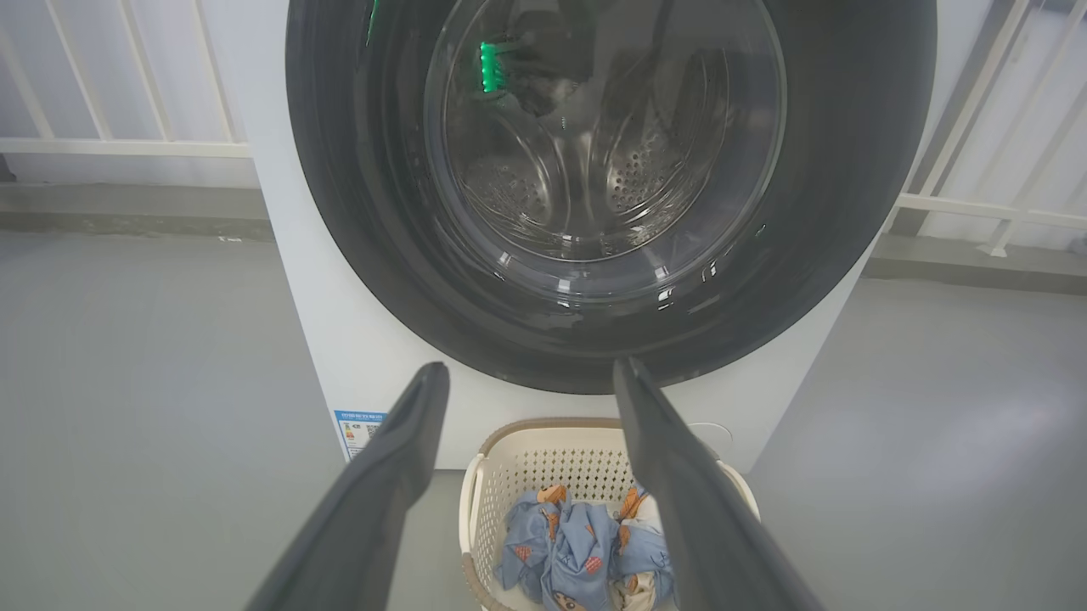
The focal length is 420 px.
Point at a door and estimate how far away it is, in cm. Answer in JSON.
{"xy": [850, 170], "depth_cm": 32.5}
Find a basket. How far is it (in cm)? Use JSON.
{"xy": [543, 451], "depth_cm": 54.2}
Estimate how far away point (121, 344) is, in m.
0.796
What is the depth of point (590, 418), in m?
0.535
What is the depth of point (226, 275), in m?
1.043
